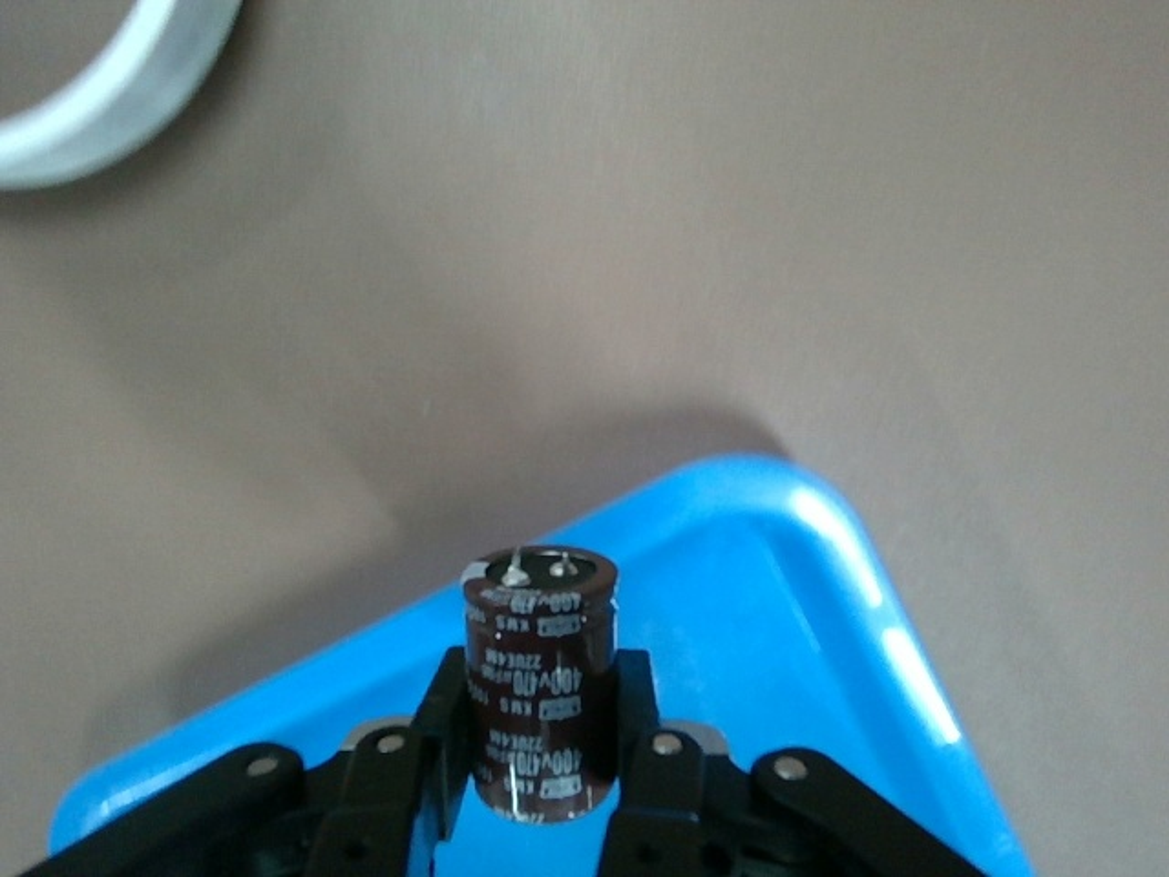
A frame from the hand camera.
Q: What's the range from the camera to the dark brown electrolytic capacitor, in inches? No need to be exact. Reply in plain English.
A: Seen from the camera, the dark brown electrolytic capacitor lies at a depth of 5 inches.
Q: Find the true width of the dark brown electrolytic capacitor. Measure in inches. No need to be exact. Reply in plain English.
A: Side to side, the width of the dark brown electrolytic capacitor is about 1 inch.
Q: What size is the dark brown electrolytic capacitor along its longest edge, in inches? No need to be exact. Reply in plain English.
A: Measured end to end, the dark brown electrolytic capacitor is approximately 2 inches.
